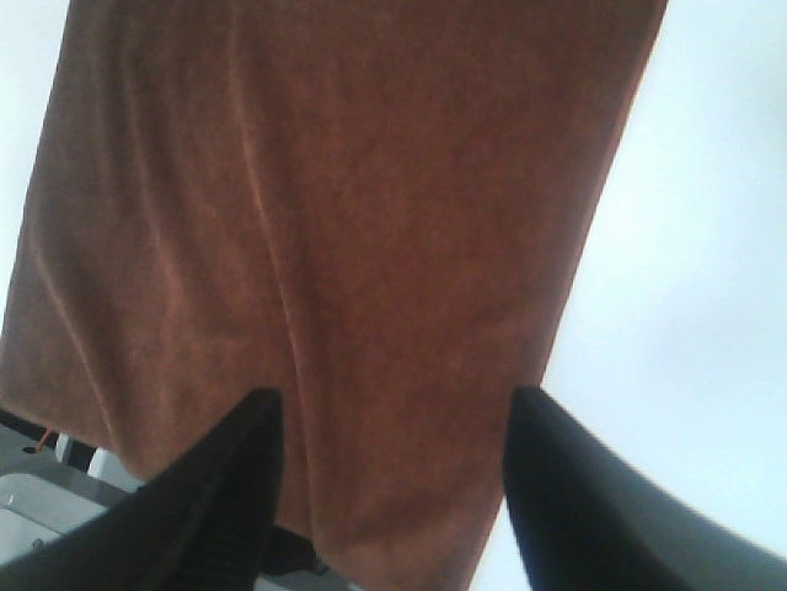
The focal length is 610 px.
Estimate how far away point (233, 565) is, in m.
0.088
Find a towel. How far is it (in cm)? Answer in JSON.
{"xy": [344, 221], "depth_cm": 32.5}
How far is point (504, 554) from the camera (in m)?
0.313
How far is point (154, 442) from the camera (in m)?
0.347
